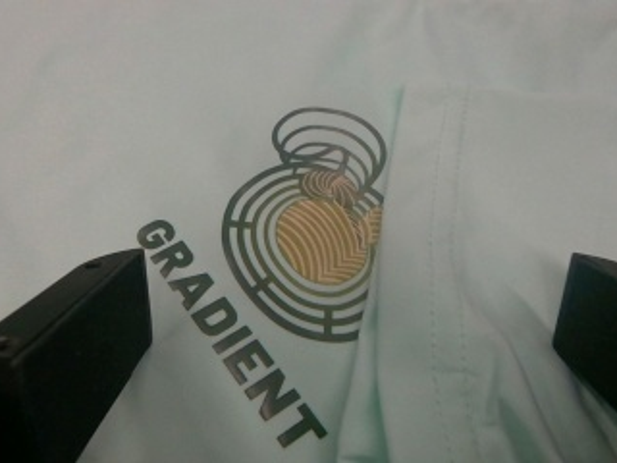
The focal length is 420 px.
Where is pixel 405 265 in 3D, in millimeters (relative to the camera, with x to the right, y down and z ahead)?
(21, 7, 89)

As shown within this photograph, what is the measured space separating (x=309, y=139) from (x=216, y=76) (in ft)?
0.131

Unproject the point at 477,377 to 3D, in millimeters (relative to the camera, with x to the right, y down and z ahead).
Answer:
(32, 28, 79)

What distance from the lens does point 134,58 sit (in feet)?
0.460

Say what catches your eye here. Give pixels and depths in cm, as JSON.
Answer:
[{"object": "printed logo", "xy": [307, 240], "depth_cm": 10.8}]

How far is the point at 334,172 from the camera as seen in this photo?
0.118 m

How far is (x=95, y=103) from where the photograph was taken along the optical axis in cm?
13.1

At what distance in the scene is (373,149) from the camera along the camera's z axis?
0.106 m

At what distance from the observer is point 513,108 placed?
11.4 centimetres

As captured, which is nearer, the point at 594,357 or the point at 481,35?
the point at 594,357

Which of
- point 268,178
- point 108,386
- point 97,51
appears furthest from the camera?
point 97,51

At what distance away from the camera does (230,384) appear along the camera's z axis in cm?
8.0

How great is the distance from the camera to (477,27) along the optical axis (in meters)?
0.145

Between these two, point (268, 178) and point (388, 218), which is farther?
point (268, 178)

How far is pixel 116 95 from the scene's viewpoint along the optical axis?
133 mm

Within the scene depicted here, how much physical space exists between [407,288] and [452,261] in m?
0.012

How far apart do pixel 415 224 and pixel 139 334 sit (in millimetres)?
61

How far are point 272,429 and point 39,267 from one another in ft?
0.201
